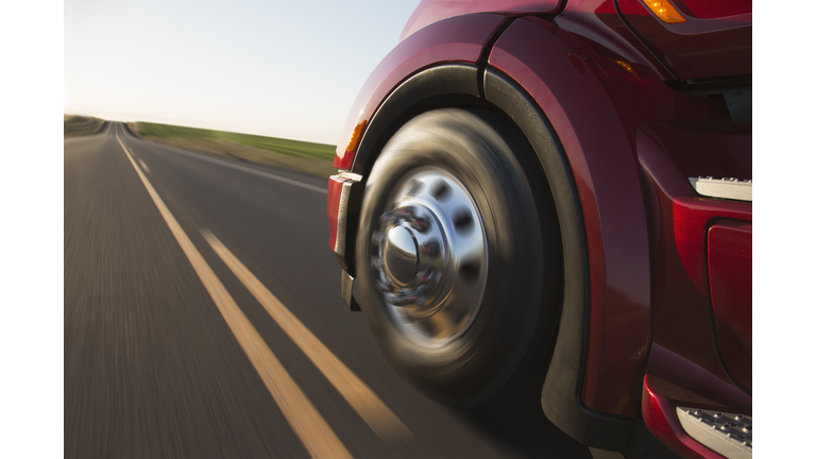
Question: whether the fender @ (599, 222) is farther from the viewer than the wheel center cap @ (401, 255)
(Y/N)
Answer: N.

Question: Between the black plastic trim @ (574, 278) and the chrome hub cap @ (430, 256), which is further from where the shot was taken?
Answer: The chrome hub cap.

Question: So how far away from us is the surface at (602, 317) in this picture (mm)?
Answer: 1466mm.

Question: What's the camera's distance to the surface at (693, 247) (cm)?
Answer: 134.1cm.

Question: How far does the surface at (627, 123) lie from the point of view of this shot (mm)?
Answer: 1439mm.

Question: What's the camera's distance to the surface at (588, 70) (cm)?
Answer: 150.8cm.

